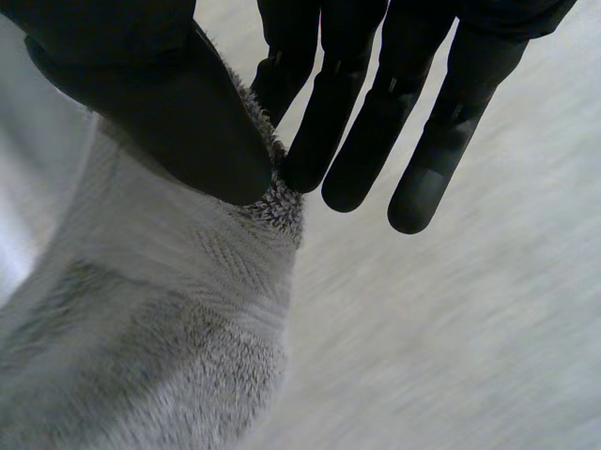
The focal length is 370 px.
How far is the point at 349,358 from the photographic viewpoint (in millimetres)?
554

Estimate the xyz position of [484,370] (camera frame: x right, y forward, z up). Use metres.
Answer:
(0.277, 0.543, -0.221)

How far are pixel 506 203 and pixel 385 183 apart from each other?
0.188 m

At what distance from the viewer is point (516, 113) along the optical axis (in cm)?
58.1

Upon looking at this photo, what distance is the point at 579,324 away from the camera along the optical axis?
0.544 meters

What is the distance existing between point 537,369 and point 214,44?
2.355ft

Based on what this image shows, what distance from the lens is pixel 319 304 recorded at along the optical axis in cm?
56.4

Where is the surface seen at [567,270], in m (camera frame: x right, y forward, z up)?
(0.408, 0.553, -0.073)

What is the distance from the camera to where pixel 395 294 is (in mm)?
561

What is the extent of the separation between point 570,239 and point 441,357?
0.267m

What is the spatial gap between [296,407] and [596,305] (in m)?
0.473

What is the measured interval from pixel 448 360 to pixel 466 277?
0.413 ft

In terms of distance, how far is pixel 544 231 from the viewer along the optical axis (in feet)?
1.839

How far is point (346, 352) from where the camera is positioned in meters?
0.555

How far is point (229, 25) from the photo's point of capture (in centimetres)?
61.9

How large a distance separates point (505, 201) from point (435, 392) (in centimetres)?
30.9

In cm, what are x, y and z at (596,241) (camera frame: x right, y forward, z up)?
(45.4, 55.5, -3.0)

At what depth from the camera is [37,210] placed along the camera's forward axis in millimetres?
600
